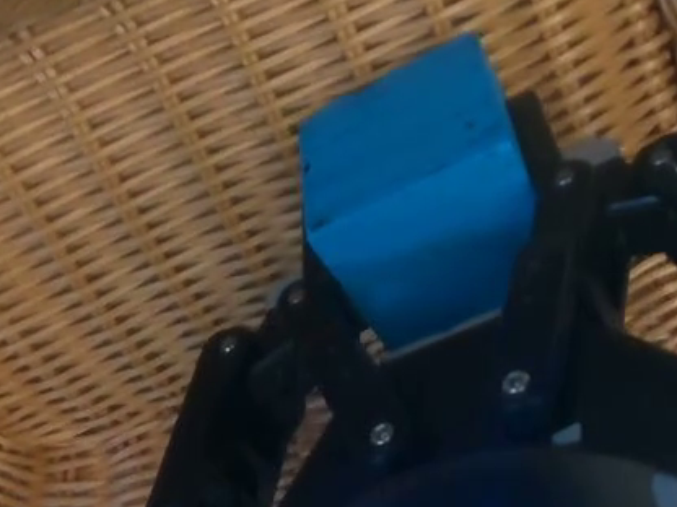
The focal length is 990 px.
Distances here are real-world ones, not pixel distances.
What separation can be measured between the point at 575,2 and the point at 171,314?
0.145m

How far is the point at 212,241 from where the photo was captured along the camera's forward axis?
29.1 cm

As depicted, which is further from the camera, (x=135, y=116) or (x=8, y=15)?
(x=135, y=116)

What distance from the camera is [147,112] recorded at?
0.273 m

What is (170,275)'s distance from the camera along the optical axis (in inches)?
11.64

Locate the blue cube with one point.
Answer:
[419,199]

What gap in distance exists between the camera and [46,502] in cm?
32.4

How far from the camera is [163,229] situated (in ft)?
0.944

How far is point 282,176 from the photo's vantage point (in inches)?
11.08

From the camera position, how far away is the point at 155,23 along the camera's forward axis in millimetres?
261

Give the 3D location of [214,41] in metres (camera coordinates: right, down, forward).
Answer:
(-0.033, -0.055, 0.264)

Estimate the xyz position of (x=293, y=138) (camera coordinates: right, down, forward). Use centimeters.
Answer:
(-1.2, -3.2, 27.5)

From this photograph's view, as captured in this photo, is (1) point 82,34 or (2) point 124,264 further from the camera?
(2) point 124,264

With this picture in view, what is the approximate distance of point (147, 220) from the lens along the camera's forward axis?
0.286m

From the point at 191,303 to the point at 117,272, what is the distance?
0.078 ft

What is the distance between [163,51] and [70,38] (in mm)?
24

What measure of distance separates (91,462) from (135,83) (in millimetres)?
133
